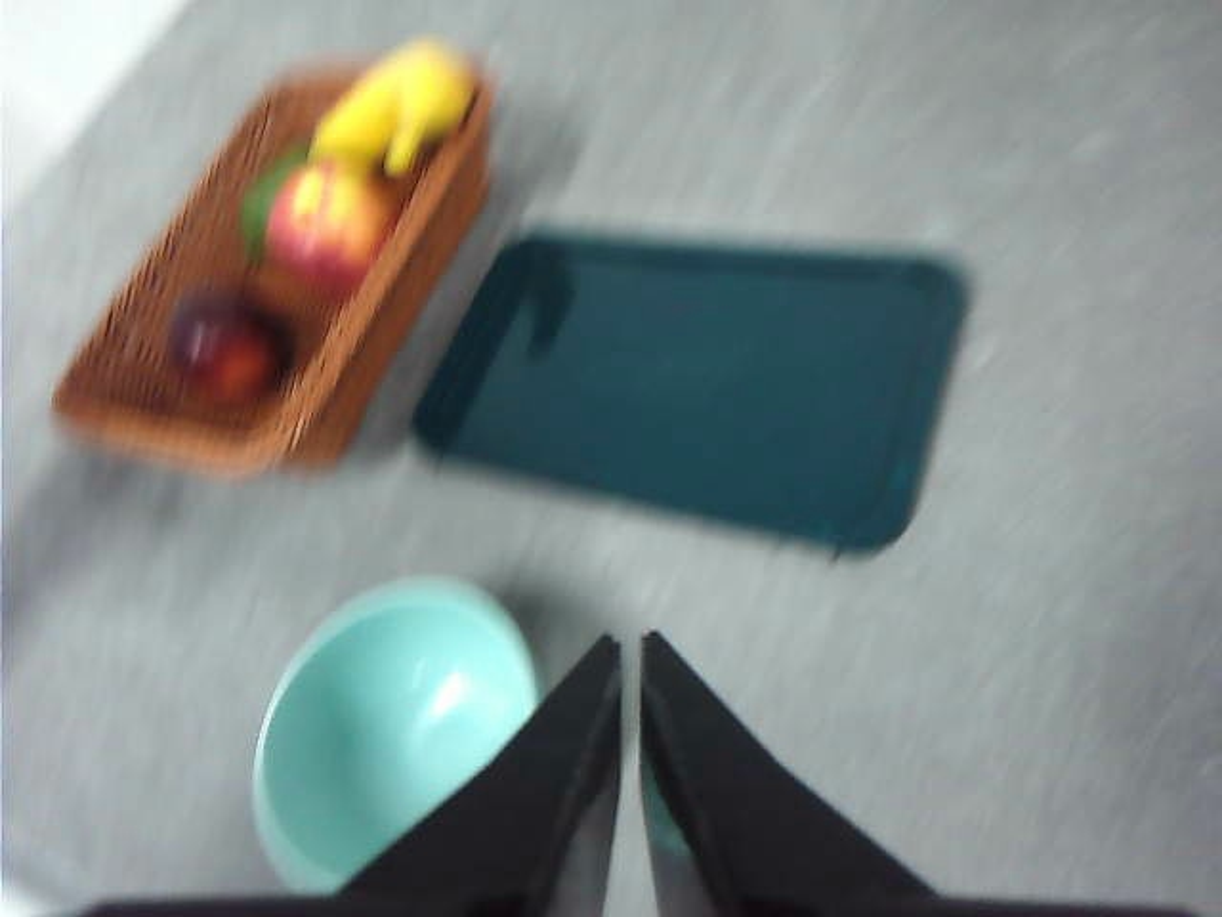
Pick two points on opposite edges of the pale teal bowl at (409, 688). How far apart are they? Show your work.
Physical size ≈ 12.5 cm
Edge pixels: (256, 817), (502, 612)
Size in the image = √((502 - 256)² + (817 - 612)²) = 320 px
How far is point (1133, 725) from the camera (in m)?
0.304
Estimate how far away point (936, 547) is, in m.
0.356
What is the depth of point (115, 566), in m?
0.498
